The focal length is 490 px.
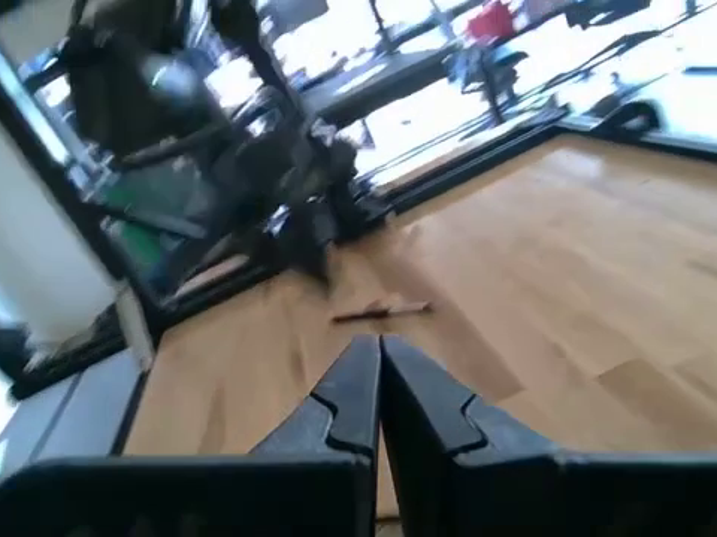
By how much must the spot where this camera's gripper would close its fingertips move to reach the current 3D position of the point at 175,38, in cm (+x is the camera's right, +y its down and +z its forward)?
(-13.6, -18.3, 22.6)

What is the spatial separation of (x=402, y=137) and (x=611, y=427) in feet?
9.685

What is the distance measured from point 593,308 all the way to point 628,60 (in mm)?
3576

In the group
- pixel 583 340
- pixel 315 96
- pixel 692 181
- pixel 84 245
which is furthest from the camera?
pixel 315 96

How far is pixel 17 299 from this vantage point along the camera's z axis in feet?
9.921

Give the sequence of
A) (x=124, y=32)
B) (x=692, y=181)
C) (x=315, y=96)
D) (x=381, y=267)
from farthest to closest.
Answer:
(x=315, y=96) → (x=381, y=267) → (x=692, y=181) → (x=124, y=32)

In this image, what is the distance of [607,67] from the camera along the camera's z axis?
330.8 centimetres

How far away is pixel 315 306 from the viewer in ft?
2.104

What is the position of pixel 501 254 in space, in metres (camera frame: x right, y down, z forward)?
(0.162, -0.016, 0.561)

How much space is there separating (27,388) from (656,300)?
0.903m

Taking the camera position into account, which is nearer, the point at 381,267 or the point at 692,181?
the point at 692,181

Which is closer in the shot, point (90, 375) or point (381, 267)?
point (381, 267)

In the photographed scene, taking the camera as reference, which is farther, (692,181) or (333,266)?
(333,266)

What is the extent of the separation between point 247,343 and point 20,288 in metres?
3.149

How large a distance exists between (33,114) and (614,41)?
12.230 feet

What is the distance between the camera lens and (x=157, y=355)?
0.716 m

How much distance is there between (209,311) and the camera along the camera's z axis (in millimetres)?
780

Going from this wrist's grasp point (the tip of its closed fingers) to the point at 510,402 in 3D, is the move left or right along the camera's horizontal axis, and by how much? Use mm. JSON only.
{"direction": "right", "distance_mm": 111}

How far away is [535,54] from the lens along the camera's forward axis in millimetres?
3277

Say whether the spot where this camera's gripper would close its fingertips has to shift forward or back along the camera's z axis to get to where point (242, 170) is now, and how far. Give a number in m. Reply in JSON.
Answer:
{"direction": "forward", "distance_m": 0.252}

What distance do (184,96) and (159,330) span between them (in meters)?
0.545

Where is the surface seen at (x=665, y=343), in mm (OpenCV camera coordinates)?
(226, 56, 364)

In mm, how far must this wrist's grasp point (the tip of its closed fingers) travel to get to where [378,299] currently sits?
481

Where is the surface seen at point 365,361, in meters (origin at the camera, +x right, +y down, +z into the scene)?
(0.001, 0.017, 0.088)

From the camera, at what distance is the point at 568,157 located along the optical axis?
0.712m

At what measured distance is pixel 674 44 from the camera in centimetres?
329.8

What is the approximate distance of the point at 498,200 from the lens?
27.09 inches
